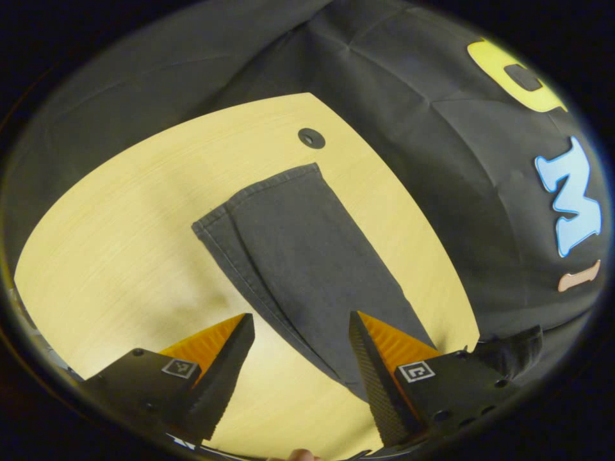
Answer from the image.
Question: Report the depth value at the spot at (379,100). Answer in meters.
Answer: 0.445

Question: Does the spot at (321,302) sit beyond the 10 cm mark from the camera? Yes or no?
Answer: yes

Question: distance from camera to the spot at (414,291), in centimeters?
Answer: 34.5

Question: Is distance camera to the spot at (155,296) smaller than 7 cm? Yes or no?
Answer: no

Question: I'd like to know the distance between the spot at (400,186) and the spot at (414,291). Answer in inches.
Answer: 10.5

